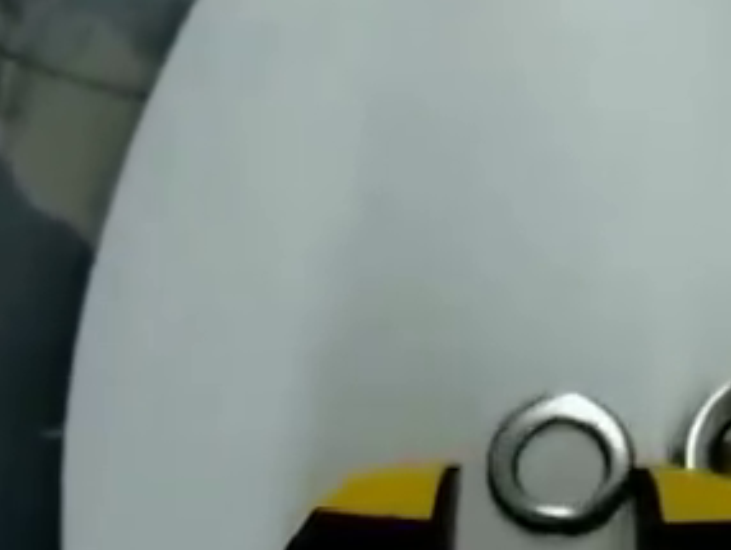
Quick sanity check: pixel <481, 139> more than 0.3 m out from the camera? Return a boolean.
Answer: False
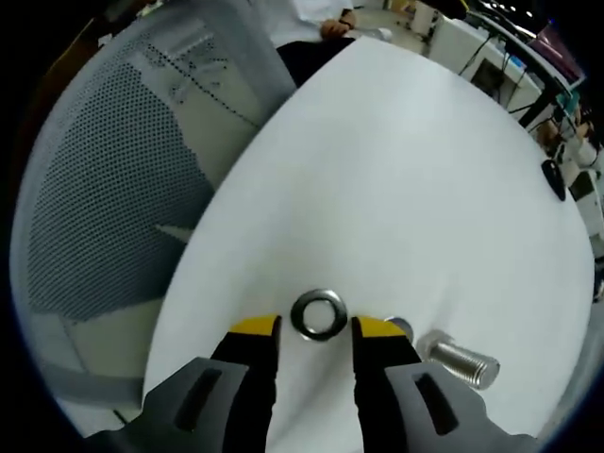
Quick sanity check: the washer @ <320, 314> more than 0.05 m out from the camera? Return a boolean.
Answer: True
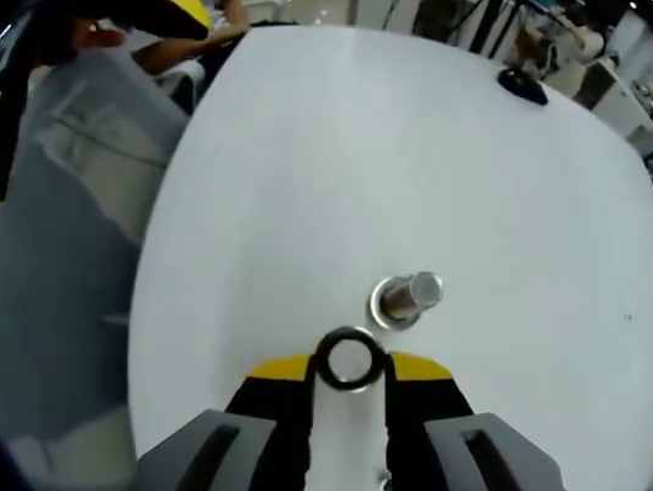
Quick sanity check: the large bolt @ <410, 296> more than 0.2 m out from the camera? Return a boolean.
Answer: False
